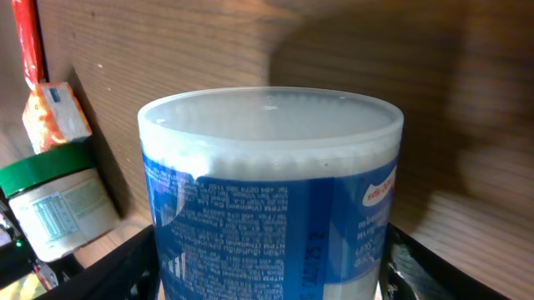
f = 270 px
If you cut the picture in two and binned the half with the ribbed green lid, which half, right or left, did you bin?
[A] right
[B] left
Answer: B
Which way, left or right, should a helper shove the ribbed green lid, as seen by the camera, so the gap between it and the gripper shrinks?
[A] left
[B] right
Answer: B
